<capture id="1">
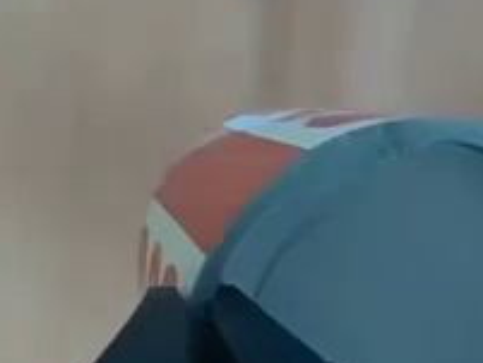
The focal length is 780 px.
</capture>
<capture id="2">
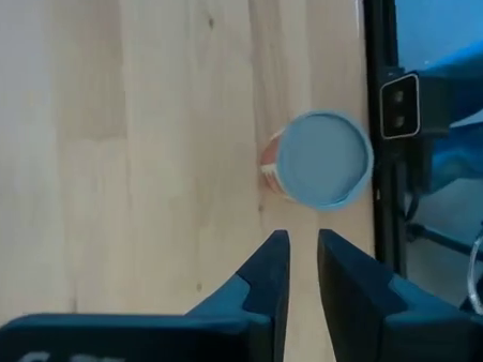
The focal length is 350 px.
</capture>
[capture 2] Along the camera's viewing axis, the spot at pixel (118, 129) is 25.8cm out.
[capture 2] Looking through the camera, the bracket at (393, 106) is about 25.2cm away.
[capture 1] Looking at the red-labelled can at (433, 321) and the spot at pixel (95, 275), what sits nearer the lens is the red-labelled can at (433, 321).
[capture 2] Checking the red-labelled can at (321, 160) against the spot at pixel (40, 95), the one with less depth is the red-labelled can at (321, 160).
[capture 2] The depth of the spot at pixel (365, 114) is 28.1cm.
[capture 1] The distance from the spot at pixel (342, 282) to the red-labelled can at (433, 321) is 1.7cm.
